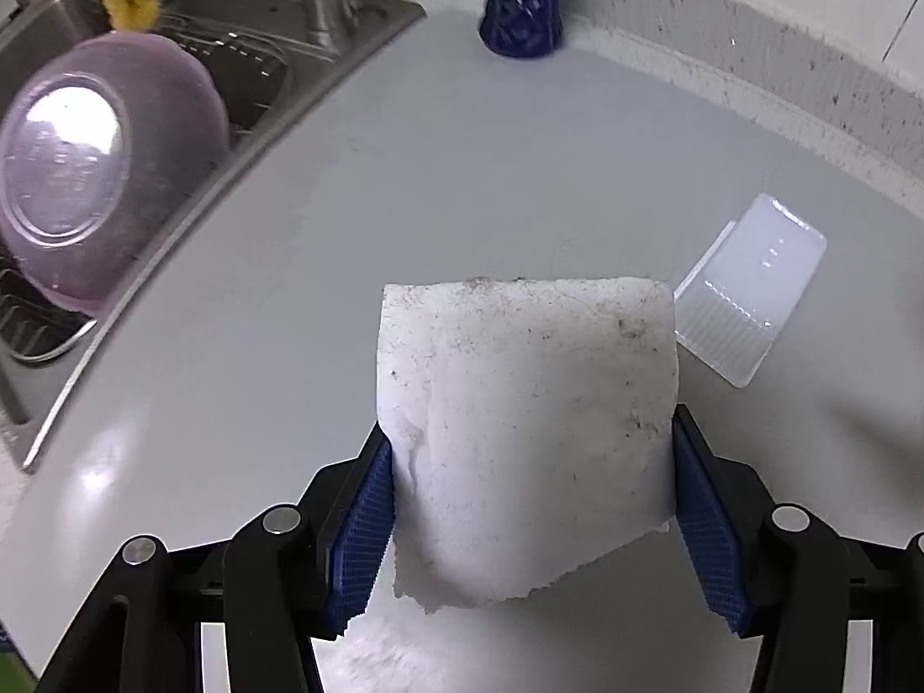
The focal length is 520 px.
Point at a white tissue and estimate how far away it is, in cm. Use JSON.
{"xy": [524, 402], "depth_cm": 10.2}
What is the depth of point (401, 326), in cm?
10.6
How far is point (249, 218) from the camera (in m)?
0.239
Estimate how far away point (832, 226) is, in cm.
26.4
